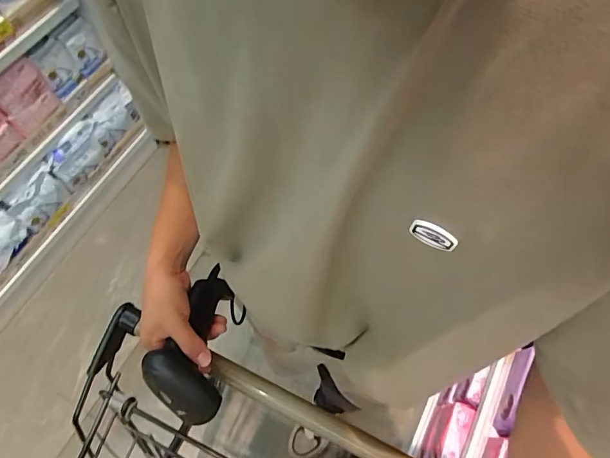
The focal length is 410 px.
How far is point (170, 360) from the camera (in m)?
0.455
